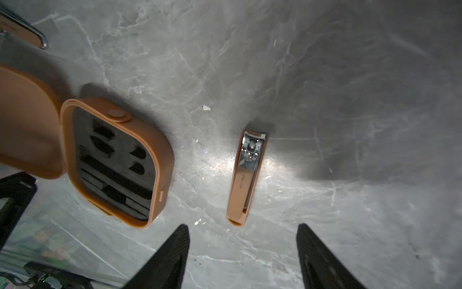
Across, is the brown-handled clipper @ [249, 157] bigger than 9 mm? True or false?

true

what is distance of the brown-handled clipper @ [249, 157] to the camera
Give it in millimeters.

128 mm

